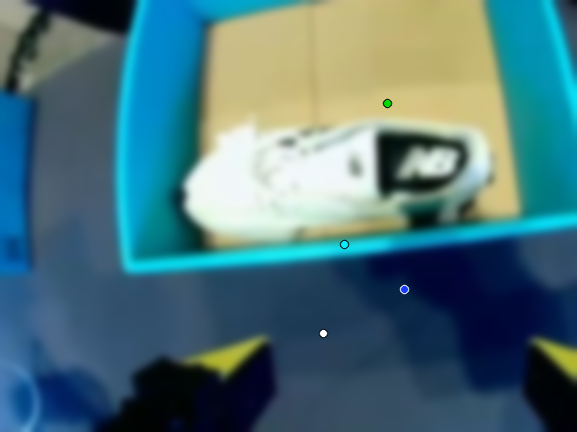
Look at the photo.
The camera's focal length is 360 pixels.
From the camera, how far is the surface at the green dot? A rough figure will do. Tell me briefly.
Roughly 36 cm.

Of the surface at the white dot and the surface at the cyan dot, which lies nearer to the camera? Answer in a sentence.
Pretty sure it's the surface at the cyan dot.

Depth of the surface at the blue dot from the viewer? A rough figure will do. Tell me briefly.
Roughly 35 cm from the viewpoint.

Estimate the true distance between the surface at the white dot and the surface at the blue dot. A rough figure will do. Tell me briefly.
Around 10 cm, point to point.

